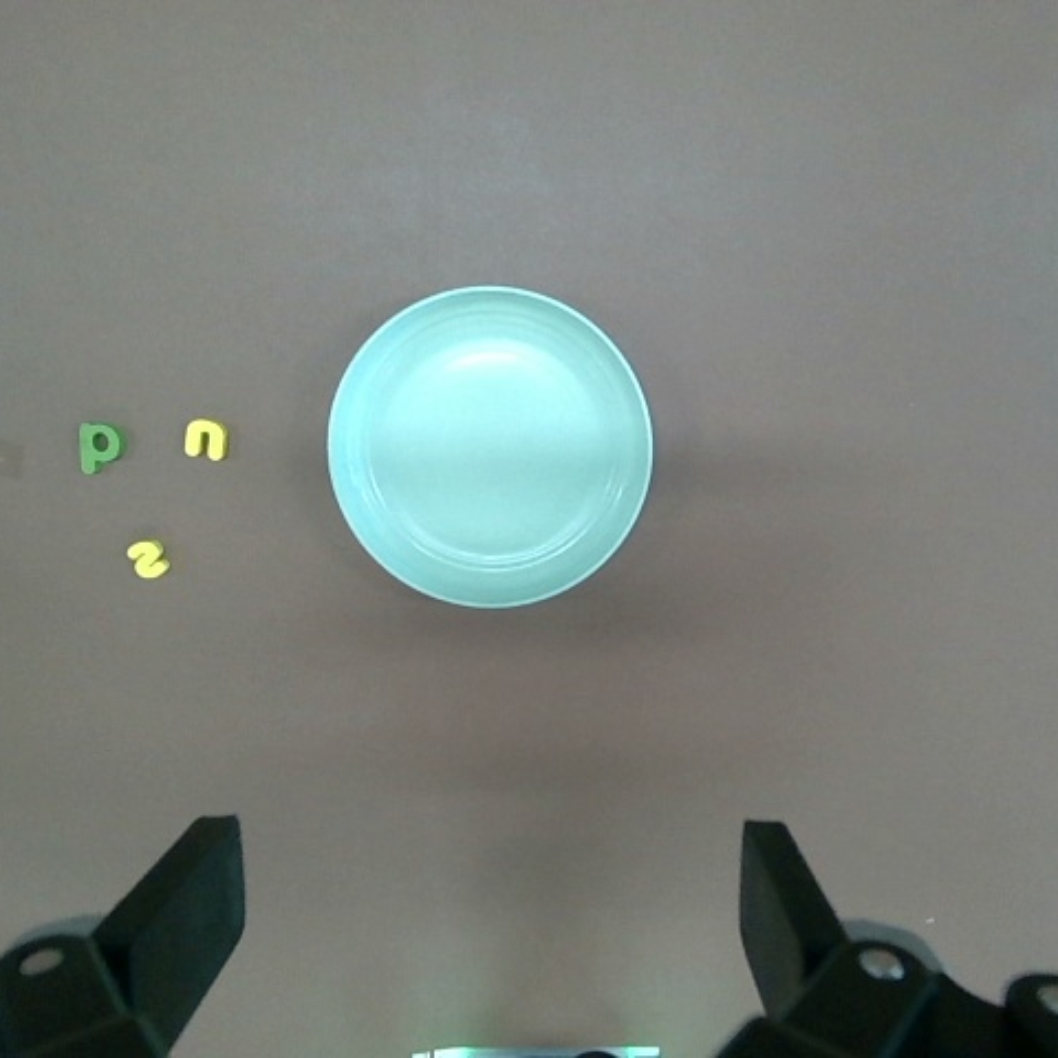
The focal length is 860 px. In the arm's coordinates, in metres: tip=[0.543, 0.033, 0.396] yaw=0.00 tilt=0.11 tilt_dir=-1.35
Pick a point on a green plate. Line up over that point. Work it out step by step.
Green plate: pixel (490, 448)
Where the gripper would land: (517, 489)
Gap right in the picture ≈ -0.017 m
Gap up in the picture ≈ 0.026 m
Picture right, in the arm's axes = (cos(yaw), sin(yaw)) = (cos(0.00), sin(0.00)) = (1.000, 0.000)
Picture up, in the arm's axes = (-sin(yaw), cos(yaw)) = (0.000, 1.000)
Move = gap right × picture right + gap up × picture up = -0.017 × (1.000, 0.000) + 0.026 × (0.000, 1.000) = (-0.017, 0.026) m
New position = tip + move = (0.543, 0.033) + (-0.017, 0.026) = (0.526, 0.059) m
Length of the move = √((-0.017)² + 0.026²) = 0.031 m
Already lined up (within 0.02 m)? 0.031 ≥ 0.02, so no
